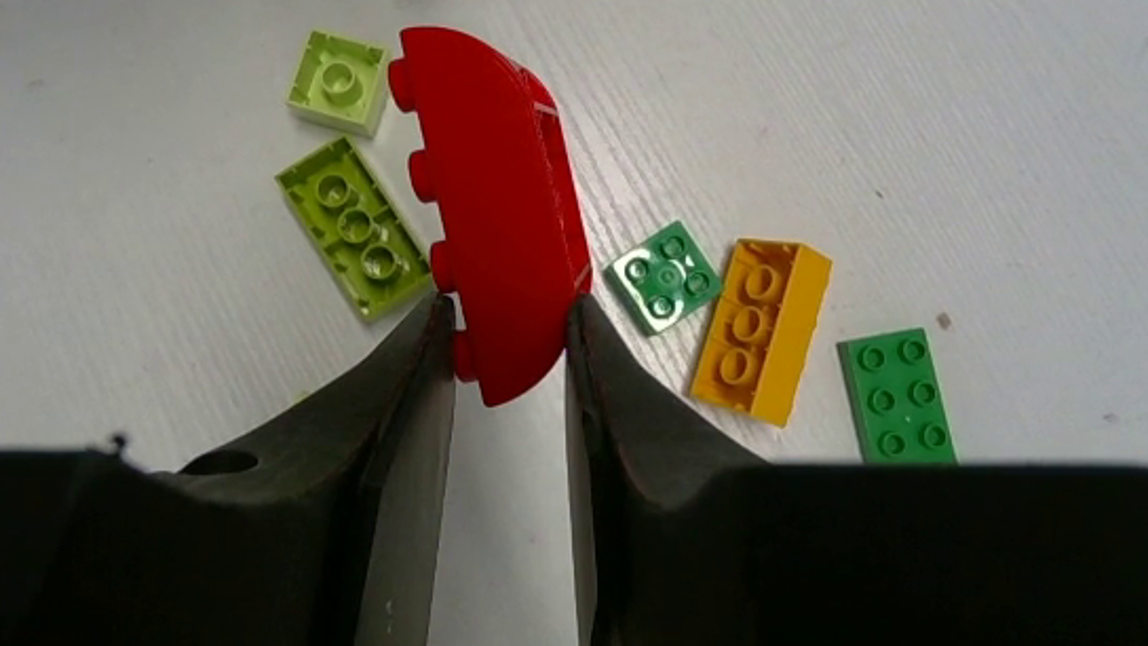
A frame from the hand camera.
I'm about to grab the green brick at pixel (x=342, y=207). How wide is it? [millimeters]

Around 32 millimeters

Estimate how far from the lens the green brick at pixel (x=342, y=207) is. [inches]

Around 12.3 inches

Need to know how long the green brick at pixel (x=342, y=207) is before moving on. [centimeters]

Around 6.5 centimeters

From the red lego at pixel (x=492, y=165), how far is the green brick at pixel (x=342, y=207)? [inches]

Around 7.5 inches

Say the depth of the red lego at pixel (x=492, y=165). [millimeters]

Around 134 millimeters

